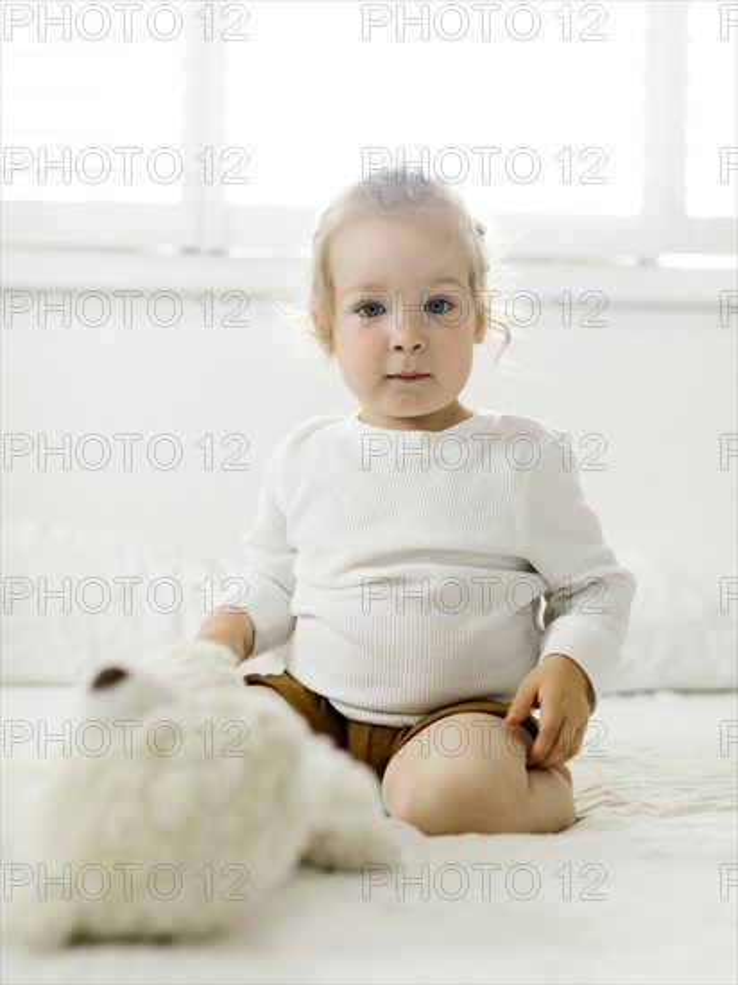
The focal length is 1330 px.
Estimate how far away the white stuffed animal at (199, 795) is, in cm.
63.2
